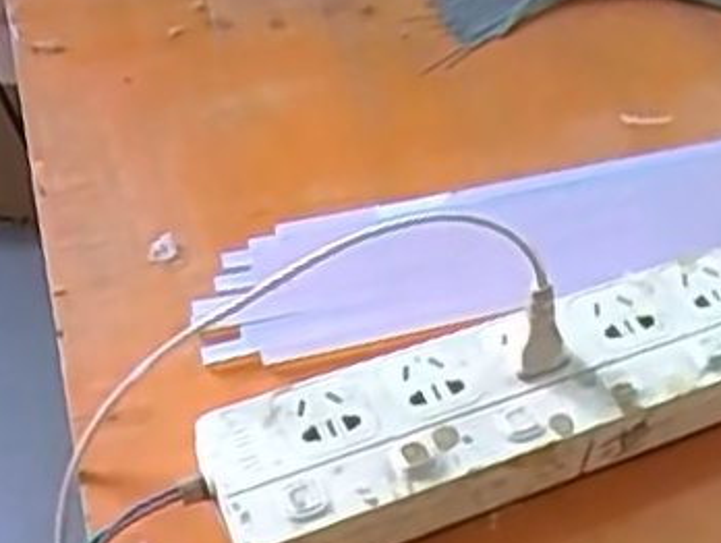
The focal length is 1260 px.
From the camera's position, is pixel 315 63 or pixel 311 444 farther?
pixel 315 63

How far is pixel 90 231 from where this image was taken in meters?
0.615

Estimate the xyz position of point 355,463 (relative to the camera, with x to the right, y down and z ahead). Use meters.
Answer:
(-0.002, 0.071, 0.474)

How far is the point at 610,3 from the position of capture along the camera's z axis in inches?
30.78

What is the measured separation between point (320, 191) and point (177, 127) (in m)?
0.096

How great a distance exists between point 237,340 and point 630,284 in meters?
0.174

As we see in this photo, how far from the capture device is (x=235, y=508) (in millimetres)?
460

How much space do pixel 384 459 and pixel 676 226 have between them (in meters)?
0.252

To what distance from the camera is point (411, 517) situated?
47.0 cm

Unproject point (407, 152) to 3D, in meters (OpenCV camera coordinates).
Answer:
(0.025, -0.063, 0.664)

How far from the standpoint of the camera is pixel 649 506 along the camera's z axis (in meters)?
0.497

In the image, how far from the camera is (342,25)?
0.772 meters

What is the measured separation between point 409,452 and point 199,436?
0.080m

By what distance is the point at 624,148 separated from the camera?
67.6 cm

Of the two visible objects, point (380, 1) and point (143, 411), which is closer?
point (143, 411)

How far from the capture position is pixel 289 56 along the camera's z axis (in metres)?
0.730

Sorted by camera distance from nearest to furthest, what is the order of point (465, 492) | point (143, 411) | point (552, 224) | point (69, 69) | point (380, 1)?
point (465, 492), point (143, 411), point (552, 224), point (69, 69), point (380, 1)

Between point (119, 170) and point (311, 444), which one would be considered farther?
point (119, 170)

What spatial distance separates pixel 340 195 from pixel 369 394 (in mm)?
167

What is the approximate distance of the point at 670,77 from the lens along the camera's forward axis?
723 mm

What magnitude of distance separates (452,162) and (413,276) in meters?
0.102

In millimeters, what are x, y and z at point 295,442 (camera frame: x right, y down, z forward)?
(-25, 64, 479)

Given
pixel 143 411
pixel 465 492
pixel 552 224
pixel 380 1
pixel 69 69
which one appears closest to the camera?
pixel 465 492
